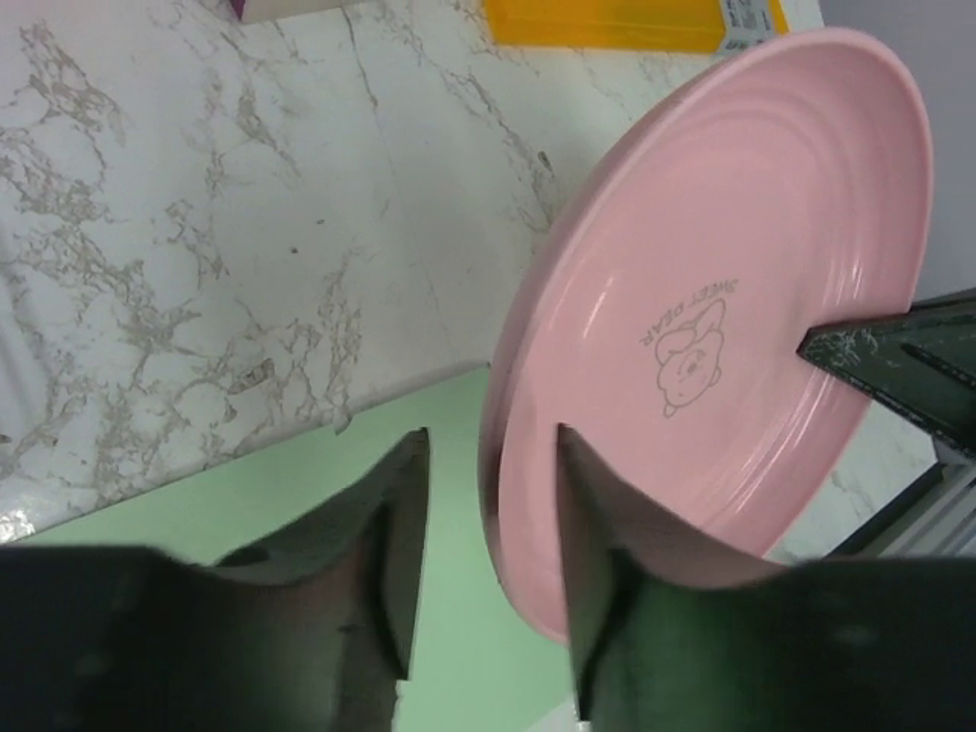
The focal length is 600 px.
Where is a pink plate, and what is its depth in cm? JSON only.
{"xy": [757, 214], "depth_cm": 19.5}
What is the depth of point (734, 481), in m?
0.245
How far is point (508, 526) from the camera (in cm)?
15.7
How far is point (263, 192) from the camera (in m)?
0.314
